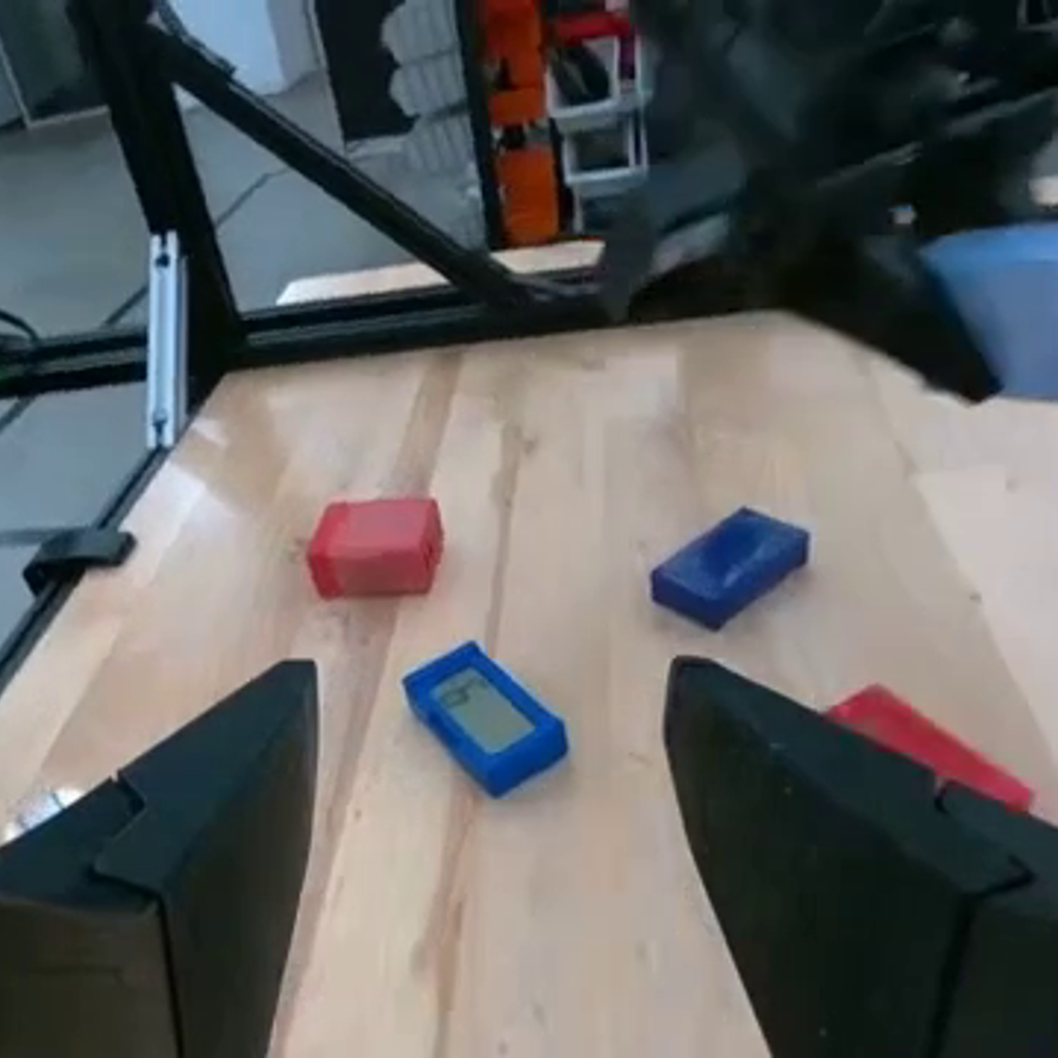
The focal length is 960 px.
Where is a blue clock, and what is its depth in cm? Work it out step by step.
Location: (483, 715)
Edge pixels: (450, 748), (519, 684)
Apparent size = √((519 - 450)² + (748 - 684)²) = 94 px
True size ≈ 3.6 cm
Depth = focal length × true size / apparent size = 960 × 3.6 / 94 = 36.8 cm
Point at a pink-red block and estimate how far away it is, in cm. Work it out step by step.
Location: (377, 545)
Edge pixels: (372, 502), (377, 596)
Apparent size = √((377 - 372)² + (596 - 502)²) = 94 px
True size ≈ 4.6 cm
Depth = focal length × true size / apparent size = 960 × 4.6 / 94 = 47.0 cm
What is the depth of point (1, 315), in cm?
77.4
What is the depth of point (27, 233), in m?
3.804
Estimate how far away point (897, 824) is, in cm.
6.6
